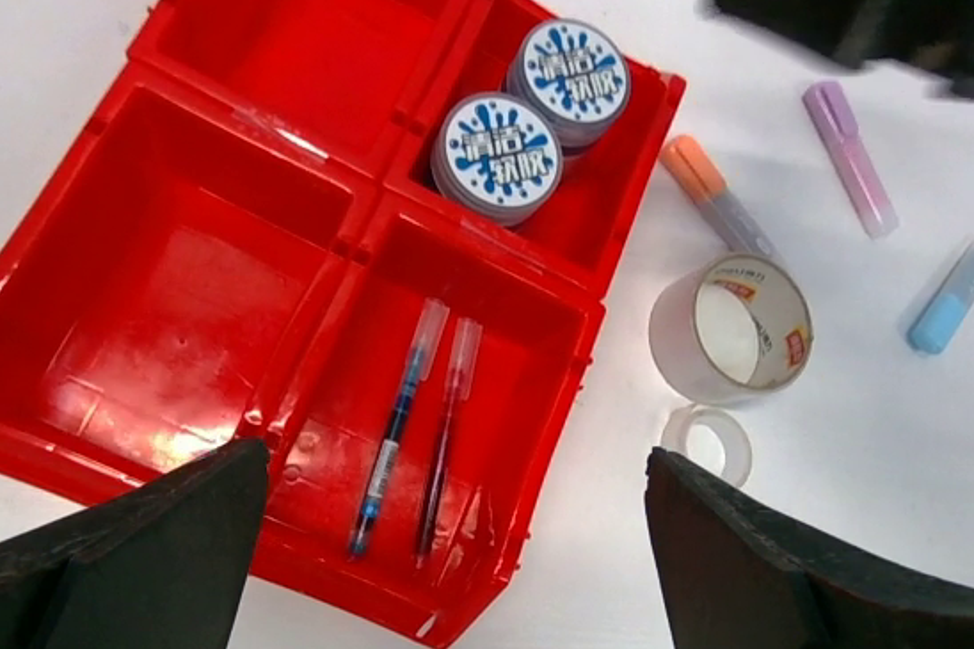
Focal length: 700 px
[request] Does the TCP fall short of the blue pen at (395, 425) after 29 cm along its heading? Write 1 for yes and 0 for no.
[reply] 0
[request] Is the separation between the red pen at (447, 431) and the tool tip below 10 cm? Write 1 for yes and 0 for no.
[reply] 0
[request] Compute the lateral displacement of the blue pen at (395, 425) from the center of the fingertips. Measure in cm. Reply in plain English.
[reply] From here, 3.9 cm left.
